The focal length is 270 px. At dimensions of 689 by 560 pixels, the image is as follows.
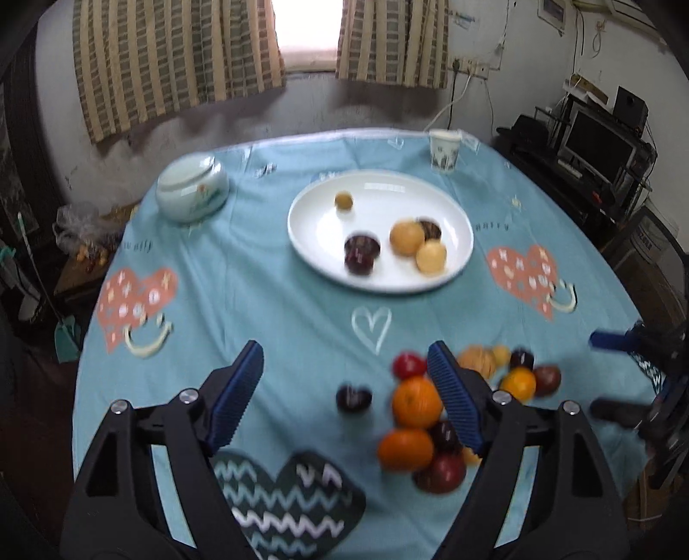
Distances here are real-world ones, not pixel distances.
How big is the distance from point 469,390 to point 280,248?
12.12 inches

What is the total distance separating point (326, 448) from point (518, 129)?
1440 millimetres

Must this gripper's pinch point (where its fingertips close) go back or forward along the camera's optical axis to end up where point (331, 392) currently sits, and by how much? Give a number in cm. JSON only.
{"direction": "forward", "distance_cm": 9.8}

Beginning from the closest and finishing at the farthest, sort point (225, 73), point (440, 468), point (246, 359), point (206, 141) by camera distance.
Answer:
point (246, 359) → point (440, 468) → point (225, 73) → point (206, 141)

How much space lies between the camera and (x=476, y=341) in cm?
26.1

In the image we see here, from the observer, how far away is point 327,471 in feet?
0.55

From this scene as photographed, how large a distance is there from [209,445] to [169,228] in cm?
42.4

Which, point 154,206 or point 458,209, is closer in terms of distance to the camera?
point 458,209

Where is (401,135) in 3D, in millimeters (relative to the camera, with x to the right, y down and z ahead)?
(149, -356, 611)

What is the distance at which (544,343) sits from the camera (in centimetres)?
25.6

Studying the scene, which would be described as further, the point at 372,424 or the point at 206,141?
the point at 206,141

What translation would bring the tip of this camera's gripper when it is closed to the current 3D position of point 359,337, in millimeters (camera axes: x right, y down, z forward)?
(16, 31, 136)

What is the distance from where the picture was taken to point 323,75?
83.4 cm

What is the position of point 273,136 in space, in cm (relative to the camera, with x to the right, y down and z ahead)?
(-30.4, -58.0, 99.2)

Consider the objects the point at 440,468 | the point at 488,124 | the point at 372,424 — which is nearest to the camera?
the point at 440,468

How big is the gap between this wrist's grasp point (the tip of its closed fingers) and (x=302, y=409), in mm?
128

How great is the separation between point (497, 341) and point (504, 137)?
1243 millimetres

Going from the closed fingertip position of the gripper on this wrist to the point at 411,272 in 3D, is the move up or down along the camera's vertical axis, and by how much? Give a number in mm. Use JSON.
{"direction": "up", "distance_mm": 36}

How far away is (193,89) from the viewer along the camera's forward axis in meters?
0.65

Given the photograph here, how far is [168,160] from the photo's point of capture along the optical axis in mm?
902

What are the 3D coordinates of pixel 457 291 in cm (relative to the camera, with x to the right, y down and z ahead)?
(13.9, 2.2, 30.6)

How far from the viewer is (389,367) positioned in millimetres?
246

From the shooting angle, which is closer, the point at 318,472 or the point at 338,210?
the point at 318,472

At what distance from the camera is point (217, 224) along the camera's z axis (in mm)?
377

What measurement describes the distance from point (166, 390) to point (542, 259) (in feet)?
1.80

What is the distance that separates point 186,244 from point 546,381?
1.634ft

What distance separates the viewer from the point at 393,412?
199mm
